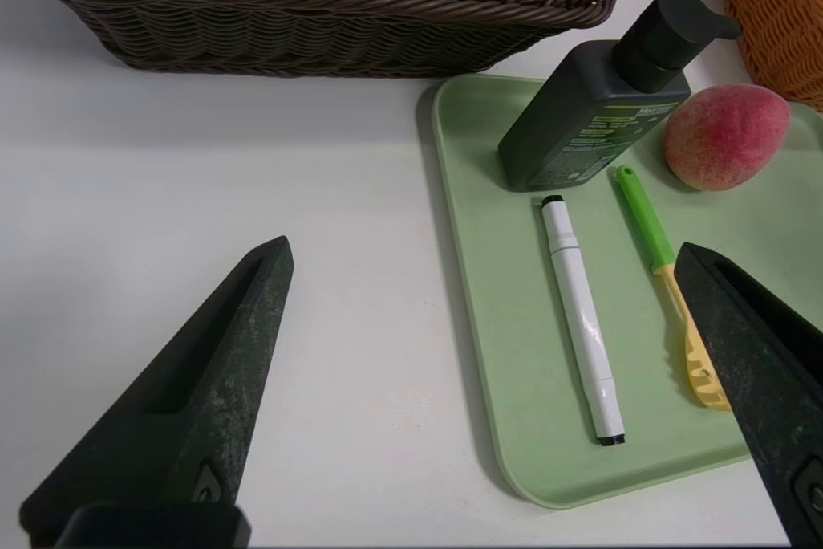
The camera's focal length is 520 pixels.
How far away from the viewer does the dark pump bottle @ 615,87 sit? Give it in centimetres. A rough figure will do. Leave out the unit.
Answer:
25
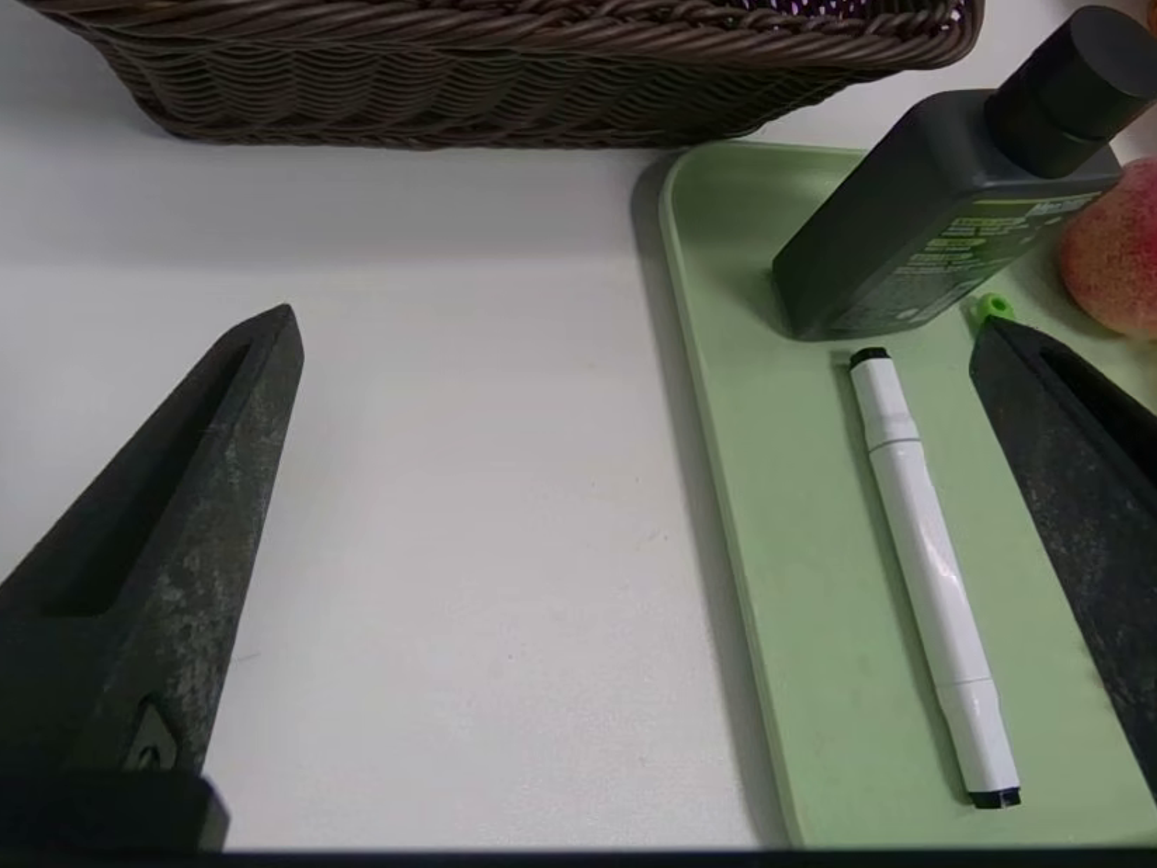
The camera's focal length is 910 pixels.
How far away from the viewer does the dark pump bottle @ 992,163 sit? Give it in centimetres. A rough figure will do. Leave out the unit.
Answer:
25
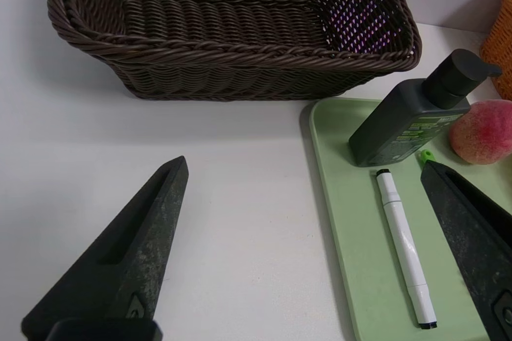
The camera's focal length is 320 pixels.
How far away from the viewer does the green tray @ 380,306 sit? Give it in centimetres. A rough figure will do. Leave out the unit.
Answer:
28
